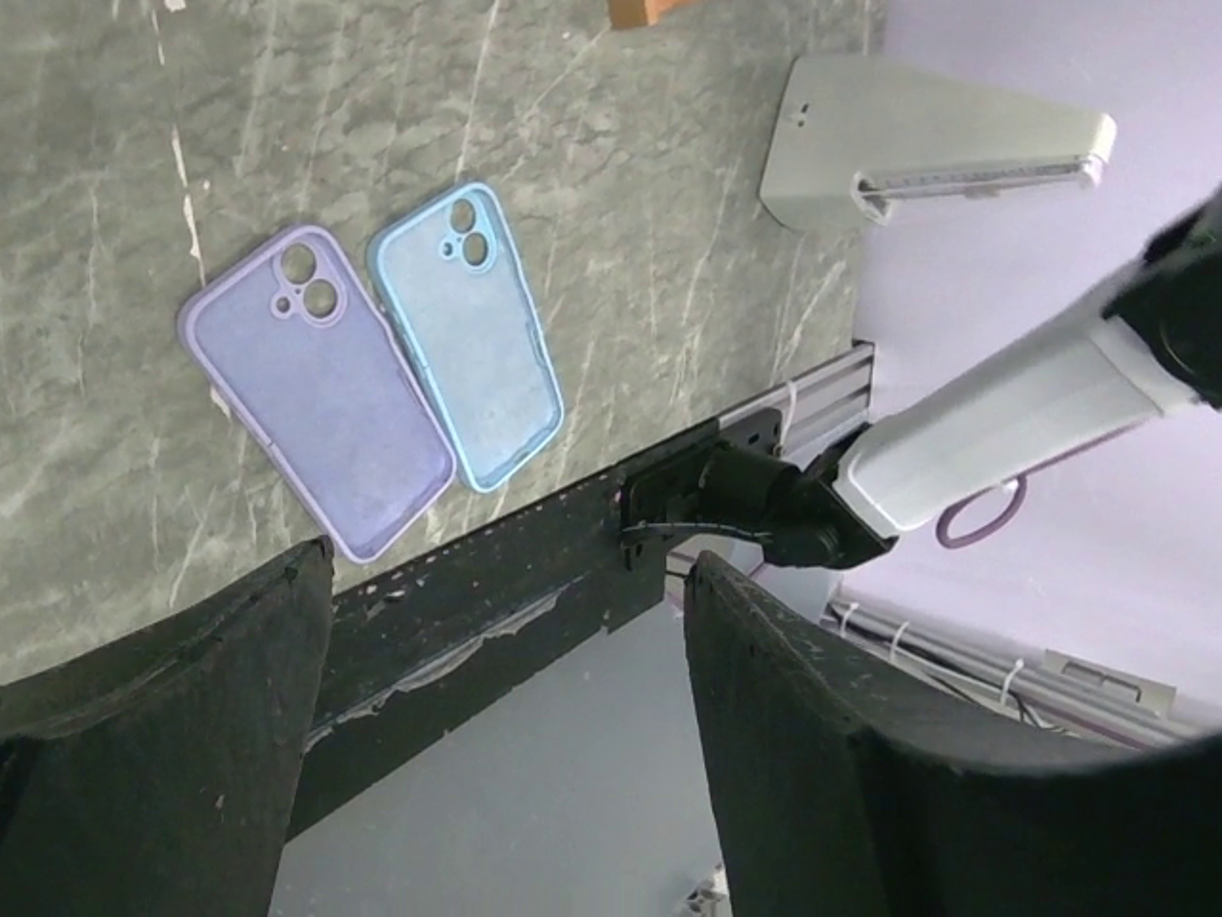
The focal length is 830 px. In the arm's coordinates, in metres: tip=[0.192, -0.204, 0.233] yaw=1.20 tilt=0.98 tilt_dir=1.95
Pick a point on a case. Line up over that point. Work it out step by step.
Case: pixel (310, 377)
Spot straight below the gripper: (65, 389)
Gap right in the image ≈ 0.096 m
Gap up in the image ≈ -0.008 m
Image right, in the arm's axes = (cos(yaw), sin(yaw)) = (cos(1.20), sin(1.20)) = (0.362, 0.932)
Image up, in the arm's axes = (-sin(yaw), cos(yaw)) = (-0.932, 0.362)
Move = gap right · image right + gap up · image up = 0.096 · (0.362, 0.932) + (-0.008) · (-0.932, 0.362) = (0.042, 0.087) m
Target = tip + move = (0.192, -0.204) + (0.042, 0.087) = (0.234, -0.117) m
Length of the move = √(0.042² + 0.087²) = 0.097 m
Lined up before the move (within 0.02 m)? 0.097 ≥ 0.02, so no
